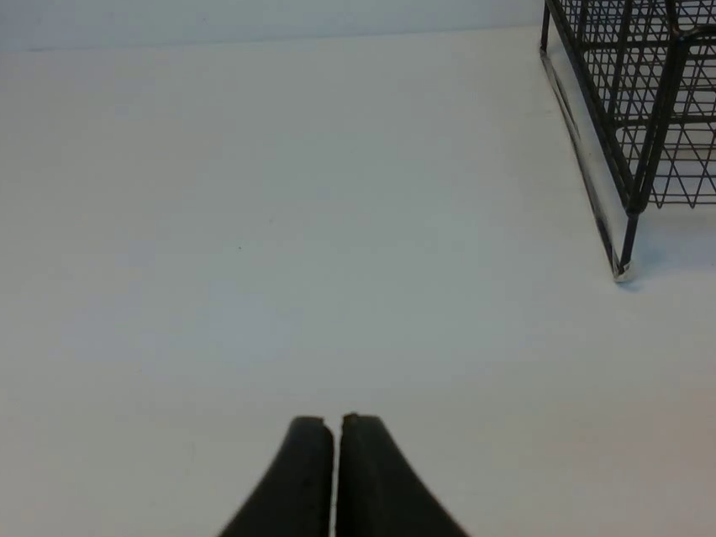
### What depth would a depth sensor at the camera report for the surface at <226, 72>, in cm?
roughly 53.2 cm

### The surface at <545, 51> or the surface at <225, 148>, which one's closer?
the surface at <225, 148>

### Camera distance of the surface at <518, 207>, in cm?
roughly 40.2 cm

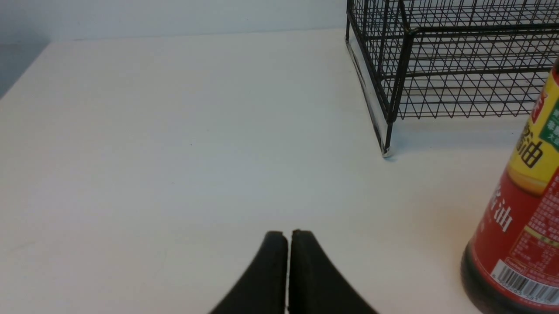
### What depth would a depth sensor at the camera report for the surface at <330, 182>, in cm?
roughly 33.6 cm

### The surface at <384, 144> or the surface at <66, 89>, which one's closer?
the surface at <384, 144>

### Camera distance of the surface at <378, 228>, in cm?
roughly 29.8 cm

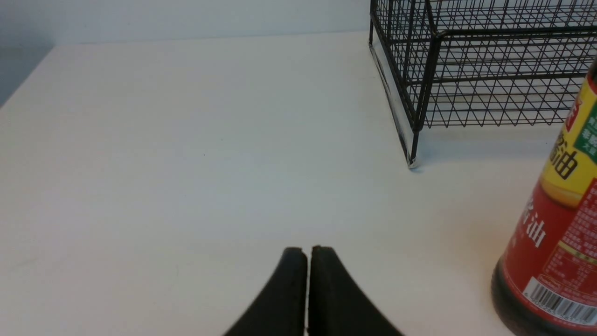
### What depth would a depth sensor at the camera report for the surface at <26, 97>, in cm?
roughly 45.6 cm

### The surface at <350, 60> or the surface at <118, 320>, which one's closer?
the surface at <118, 320>

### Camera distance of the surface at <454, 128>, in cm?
roughly 40.3 cm

